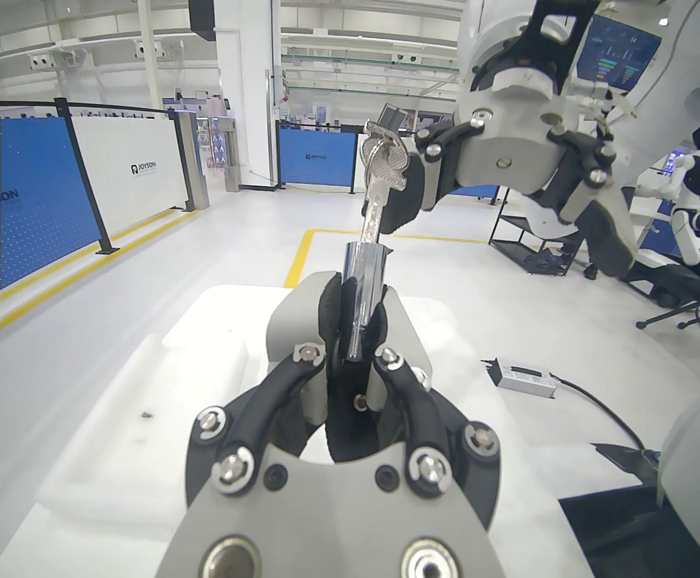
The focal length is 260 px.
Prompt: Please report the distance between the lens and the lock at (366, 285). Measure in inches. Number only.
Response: 4.3

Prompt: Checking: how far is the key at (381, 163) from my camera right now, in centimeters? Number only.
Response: 12.3

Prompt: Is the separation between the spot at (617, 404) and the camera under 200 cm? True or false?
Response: True

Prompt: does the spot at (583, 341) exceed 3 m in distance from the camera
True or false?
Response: False

